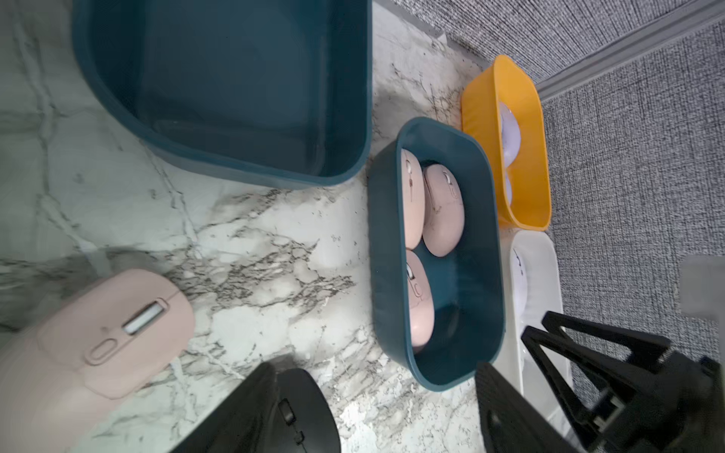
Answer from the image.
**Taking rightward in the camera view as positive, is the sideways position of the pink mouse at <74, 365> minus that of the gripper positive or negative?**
Negative.

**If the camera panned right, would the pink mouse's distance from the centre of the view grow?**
Yes.

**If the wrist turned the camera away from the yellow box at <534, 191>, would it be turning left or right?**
Left.

